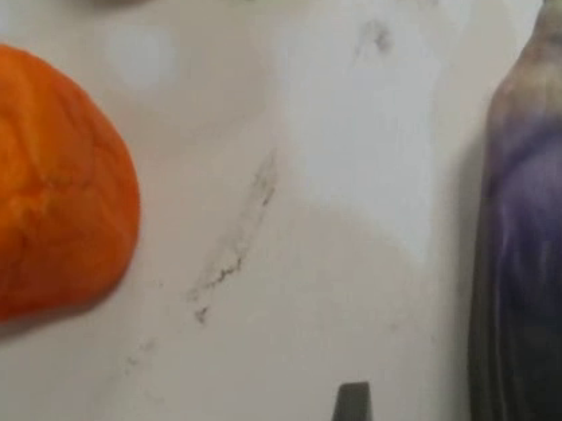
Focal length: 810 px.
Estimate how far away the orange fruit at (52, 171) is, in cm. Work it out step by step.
Real size ≈ 5.9 cm
Edge pixels: (52, 66), (52, 307)
Size in the image = 307 - 66 = 241 px
Distance from the camera = focal length · real size / size in the image = 810 · 5.9 / 241 = 19.8 cm
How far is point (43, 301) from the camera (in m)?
0.204
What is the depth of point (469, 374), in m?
0.212
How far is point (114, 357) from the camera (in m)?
0.216
